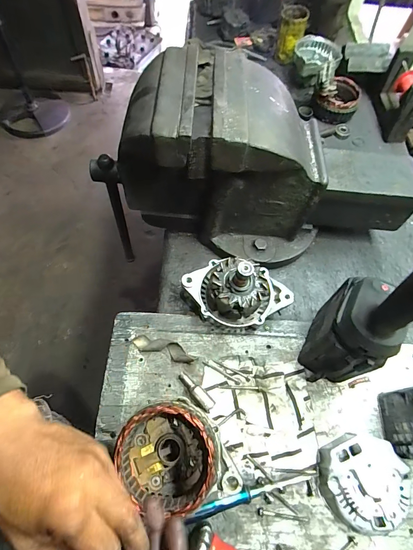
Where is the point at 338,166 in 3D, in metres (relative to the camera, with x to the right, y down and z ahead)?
(0.226, -0.186, 0.549)

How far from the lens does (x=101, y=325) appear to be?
1.385m

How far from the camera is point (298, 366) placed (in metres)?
0.503

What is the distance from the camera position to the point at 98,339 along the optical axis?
54.12 inches

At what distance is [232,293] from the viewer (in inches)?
18.84

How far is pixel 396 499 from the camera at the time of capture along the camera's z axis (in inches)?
15.91

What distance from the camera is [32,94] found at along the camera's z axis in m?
2.108

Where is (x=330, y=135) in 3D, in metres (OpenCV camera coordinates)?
(0.319, -0.362, 0.822)

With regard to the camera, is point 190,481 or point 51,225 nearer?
point 190,481

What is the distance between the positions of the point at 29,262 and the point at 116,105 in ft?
4.245

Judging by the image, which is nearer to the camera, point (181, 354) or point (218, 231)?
point (181, 354)

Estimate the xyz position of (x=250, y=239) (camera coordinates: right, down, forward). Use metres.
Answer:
(0.082, -0.067, 0.602)

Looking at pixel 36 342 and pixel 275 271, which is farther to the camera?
pixel 36 342

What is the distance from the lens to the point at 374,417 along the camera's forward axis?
48.1 cm

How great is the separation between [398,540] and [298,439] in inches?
6.64

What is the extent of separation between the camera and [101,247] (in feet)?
5.373

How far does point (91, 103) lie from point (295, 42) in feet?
5.683

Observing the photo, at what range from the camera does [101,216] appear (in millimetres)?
1647

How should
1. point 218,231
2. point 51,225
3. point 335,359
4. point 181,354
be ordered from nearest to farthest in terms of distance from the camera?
point 335,359 < point 181,354 < point 218,231 < point 51,225

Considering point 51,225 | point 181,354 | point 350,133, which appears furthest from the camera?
point 51,225

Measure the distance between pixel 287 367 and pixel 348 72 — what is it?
0.810 metres

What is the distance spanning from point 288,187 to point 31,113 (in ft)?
7.001

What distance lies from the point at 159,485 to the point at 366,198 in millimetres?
540
